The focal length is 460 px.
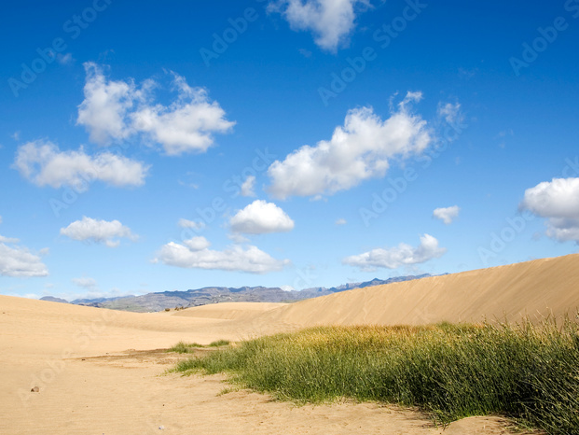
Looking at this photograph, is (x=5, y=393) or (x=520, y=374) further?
(x=5, y=393)

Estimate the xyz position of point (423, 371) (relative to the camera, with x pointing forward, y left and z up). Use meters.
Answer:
(7.74, -2.28, -2.61)

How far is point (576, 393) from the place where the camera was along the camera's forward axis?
4.46m

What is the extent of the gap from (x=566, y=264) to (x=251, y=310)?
54.7 metres

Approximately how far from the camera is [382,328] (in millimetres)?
16479

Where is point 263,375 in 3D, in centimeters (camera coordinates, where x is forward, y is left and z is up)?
(1026, 55, -348)

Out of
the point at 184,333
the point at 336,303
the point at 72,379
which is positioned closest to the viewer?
the point at 72,379

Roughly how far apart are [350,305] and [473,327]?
34.5 m

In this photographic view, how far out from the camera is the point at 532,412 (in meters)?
5.57

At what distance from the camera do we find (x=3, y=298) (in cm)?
4492

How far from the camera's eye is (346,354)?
10538 mm

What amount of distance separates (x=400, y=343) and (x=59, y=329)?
27982mm

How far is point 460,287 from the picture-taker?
1401 inches

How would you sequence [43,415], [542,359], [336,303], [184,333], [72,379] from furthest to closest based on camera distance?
[336,303], [184,333], [72,379], [43,415], [542,359]

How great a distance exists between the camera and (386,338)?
11.8 m

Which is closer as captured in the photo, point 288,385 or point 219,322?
point 288,385

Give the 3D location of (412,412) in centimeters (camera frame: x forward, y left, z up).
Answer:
(702, -189, -297)

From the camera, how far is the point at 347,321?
40.7 metres

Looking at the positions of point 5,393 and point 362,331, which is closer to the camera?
point 5,393

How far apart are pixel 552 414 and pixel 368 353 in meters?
5.99

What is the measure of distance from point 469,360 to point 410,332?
767 centimetres

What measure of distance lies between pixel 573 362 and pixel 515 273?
3049 centimetres

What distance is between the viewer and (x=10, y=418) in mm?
8042
